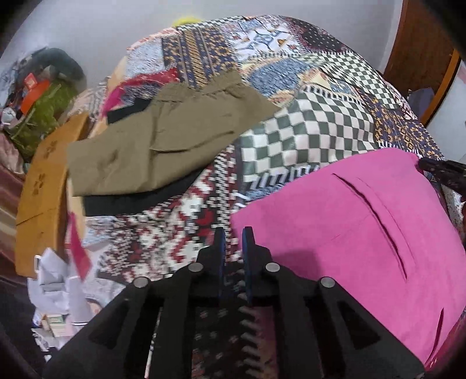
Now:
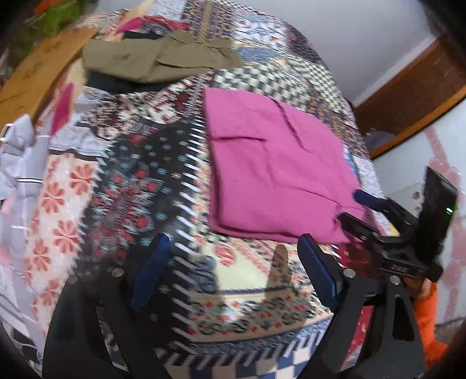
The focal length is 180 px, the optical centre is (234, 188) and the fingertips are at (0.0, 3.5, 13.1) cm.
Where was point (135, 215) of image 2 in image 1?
out of view
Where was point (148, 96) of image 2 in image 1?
[163, 212]
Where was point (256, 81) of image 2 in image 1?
[305, 138]
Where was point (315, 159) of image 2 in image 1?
[422, 273]
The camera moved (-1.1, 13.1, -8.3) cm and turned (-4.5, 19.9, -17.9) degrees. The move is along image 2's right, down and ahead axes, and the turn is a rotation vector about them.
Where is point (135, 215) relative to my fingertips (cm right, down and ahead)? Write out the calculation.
Match in image 1: out of view, so can't triangulate
Estimated depth ≈ 13.0 cm
Right of the camera ≈ -8.1 cm
Down from the camera ≈ 2.2 cm
Offset = (right, down, depth) - fingertips = (-8.1, 2.2, 13.0) - (0.0, 3.5, 13.1) = (-8.1, -1.3, -0.1) cm
Between the fingers? no
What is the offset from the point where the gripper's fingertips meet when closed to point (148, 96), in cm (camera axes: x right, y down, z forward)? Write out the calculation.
Match in image 1: (163, 212)
Lens distortion: too large to triangulate
Estimated depth ≈ 24.9 cm
Right of the camera ≈ -14.4 cm
Down from the camera ≈ -15.5 cm
Offset = (right, down, depth) - fingertips = (-14.4, -15.5, 24.9) - (0.0, 3.5, 13.1) = (-14.4, -19.0, 11.8) cm
Between the fingers? no
